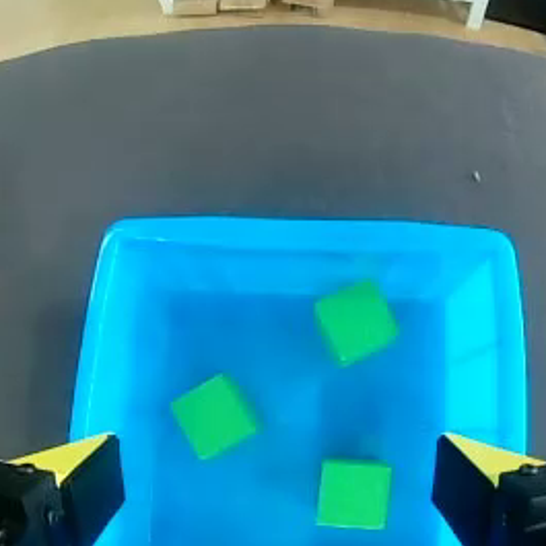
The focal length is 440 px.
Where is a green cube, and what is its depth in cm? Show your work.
Location: (213, 415)
Endpoints: (197, 388), (232, 446)
Span in the image = sqrt((232 - 197)**2 + (446 - 388)**2) = 68 px
Physical span ~ 3.1 cm
Depth = focal length * physical span / span in the image = 440 * 3.1 / 68 = 20.1 cm
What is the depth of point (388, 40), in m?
0.283
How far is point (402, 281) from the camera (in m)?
0.196
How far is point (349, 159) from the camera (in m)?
0.254
